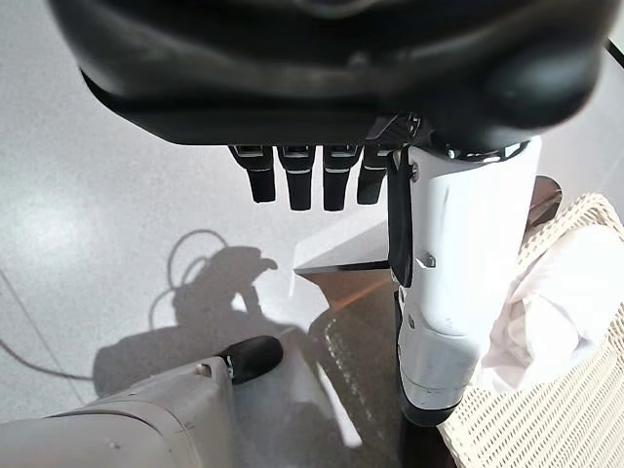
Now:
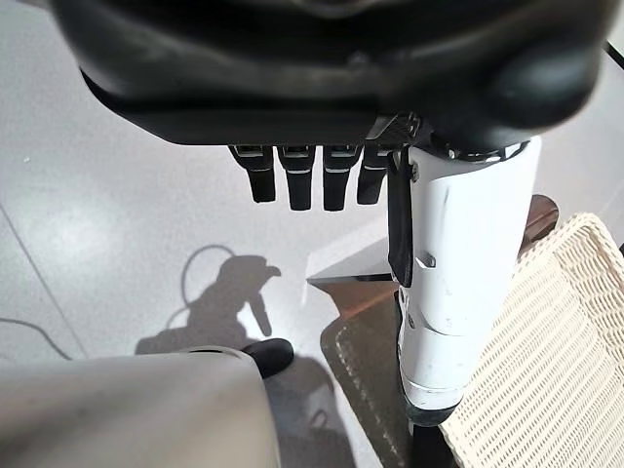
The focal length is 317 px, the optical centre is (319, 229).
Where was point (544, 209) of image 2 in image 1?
[547, 190]
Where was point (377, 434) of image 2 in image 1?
[368, 429]
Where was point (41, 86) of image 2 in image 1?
out of view
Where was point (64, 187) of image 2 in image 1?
[25, 171]
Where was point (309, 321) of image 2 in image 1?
[297, 313]
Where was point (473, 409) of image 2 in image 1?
[474, 408]
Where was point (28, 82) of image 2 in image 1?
out of view
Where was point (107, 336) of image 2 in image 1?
[75, 333]
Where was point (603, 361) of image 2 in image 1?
[605, 351]
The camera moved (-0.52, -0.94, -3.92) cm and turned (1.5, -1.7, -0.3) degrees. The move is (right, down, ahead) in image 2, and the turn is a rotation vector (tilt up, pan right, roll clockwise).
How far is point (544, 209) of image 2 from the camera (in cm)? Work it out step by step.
Match in image 1: (547, 190)
Lens distortion: small
Without the rotation = (547, 190) rotated by (-1.5, 1.7, 0.3) degrees = (561, 199)
Disparity in x = 561 - 544 = 17 px
Pixels from centre = 561 - 319 = 242 px
Depth = (focal length * move right - pixels from centre * move ahead) / disparity = (317 * (-0.52) - 242 * (-3.92)) / 17 = (-164.84 - (-948.64)) / 17 = 783.8 / 17 = 46.1 cm
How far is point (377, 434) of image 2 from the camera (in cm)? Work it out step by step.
Match in image 1: (368, 429)
Lens distortion: small
Without the rotation = (368, 429) rotated by (-1.5, 1.7, 0.3) degrees = (378, 442)
Disparity in y = 442 - 434 = 8 px, too small to triangulate
Depth by eye ~ 61.4 cm
